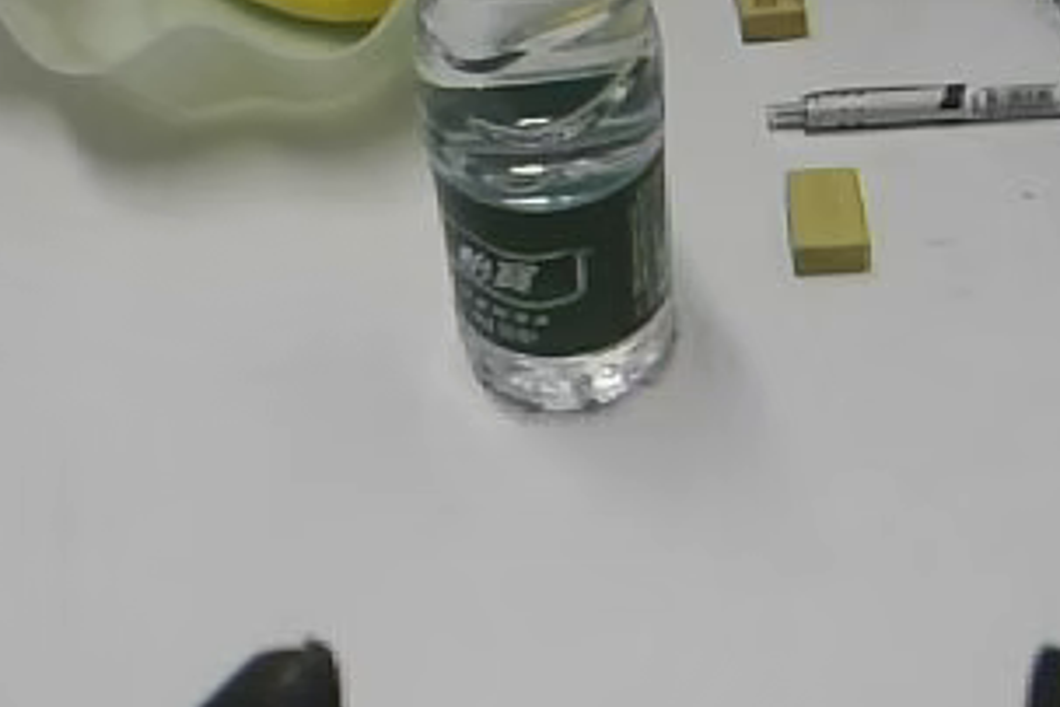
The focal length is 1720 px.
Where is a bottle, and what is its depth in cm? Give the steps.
Position in the image: (540, 40)
Edges: (422, 86), (659, 73)
Apparent span = √((659 − 422)² + (86 − 73)²) = 237 px
Physical span ≈ 5.3 cm
Depth = focal length × physical span / apparent span = 1720 × 5.3 / 237 = 38.5 cm
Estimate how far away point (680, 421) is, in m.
0.451
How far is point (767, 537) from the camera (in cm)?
42.5
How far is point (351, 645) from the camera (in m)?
0.409
